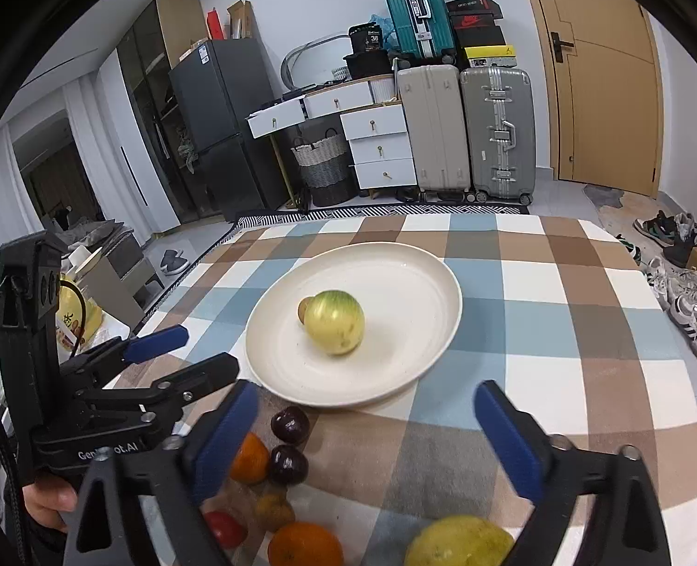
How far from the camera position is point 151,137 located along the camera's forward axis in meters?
2.33

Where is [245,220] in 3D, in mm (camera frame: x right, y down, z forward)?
(-917, -562, 2381)

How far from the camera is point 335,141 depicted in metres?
1.71

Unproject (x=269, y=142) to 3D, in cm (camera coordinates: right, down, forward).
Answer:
(-66.4, -117.3, 209.9)

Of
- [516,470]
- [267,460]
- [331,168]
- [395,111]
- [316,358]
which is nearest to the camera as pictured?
[516,470]

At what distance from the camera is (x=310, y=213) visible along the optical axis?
77.70 inches

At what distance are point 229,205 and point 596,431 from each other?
9.151 ft

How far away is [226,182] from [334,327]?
2485 millimetres

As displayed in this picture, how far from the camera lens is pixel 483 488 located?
0.434 ft

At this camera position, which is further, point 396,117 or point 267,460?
point 396,117

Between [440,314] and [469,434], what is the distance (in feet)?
0.39

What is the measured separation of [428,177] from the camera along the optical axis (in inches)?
61.07

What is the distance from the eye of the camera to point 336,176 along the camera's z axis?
1.86 m

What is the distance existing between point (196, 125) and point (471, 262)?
2.61 m

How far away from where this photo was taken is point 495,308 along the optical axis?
252mm

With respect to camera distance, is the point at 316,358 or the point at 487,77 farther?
the point at 487,77

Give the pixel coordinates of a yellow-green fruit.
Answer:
[457, 550]

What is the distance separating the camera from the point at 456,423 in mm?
177
